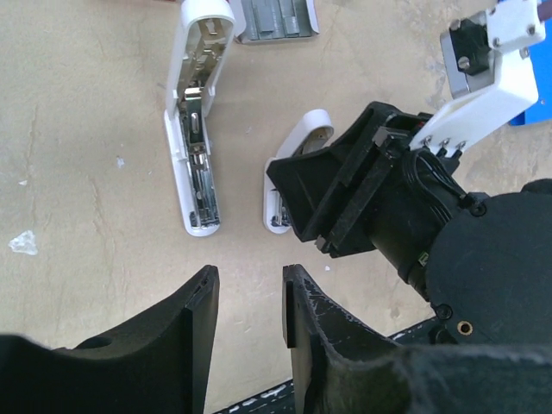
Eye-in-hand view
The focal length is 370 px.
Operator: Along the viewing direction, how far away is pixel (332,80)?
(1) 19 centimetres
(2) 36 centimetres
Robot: (2) 36 centimetres
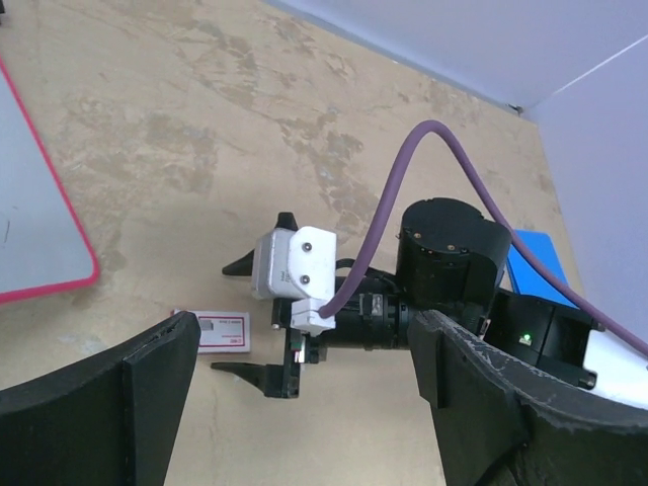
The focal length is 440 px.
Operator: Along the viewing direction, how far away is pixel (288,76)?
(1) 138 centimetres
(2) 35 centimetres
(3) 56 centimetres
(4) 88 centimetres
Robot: (3) 56 centimetres
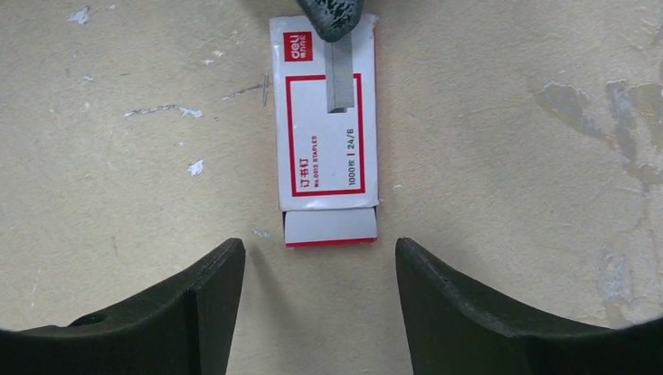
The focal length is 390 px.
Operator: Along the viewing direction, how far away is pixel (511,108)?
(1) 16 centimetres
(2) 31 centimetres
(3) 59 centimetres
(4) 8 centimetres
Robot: (1) 16 centimetres
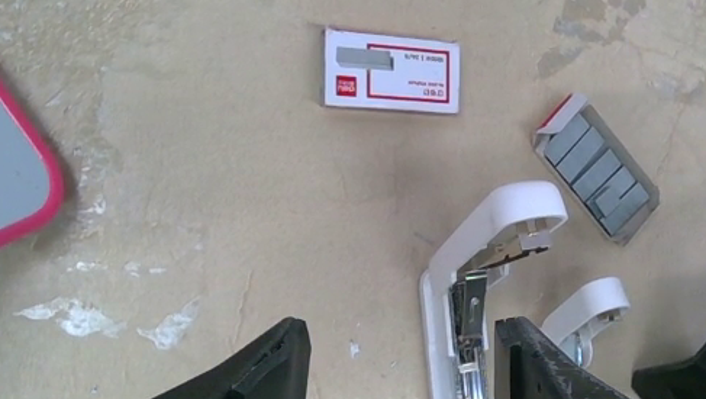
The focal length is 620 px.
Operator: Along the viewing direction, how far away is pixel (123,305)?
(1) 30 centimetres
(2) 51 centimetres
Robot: (1) 30 centimetres
